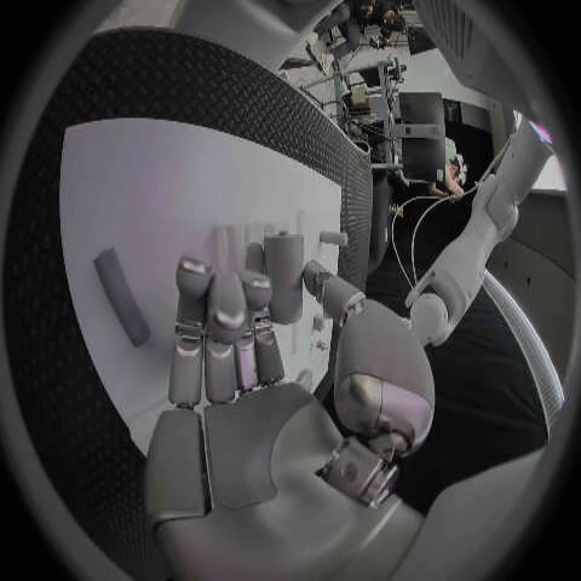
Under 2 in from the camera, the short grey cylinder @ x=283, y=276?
no
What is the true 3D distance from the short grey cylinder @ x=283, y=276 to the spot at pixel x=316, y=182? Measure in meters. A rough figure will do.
about 0.16 m
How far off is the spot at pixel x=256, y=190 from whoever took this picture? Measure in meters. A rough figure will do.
about 0.15 m
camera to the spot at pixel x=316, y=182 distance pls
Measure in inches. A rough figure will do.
about 9 in
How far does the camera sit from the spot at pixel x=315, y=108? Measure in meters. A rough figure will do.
about 0.20 m
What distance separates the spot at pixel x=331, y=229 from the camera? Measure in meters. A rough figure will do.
about 0.29 m
